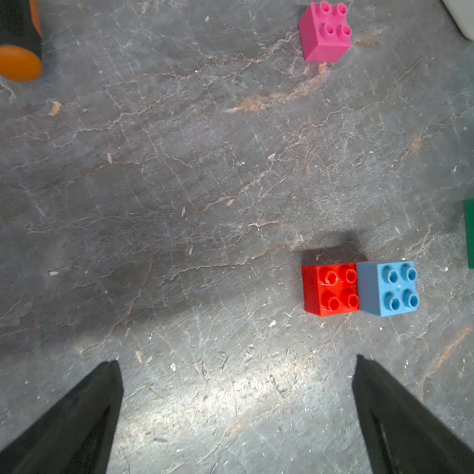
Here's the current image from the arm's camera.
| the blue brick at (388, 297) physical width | 3.7 cm. |
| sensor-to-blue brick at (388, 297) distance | 16.9 cm. |
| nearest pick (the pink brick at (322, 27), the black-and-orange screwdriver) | The black-and-orange screwdriver. |
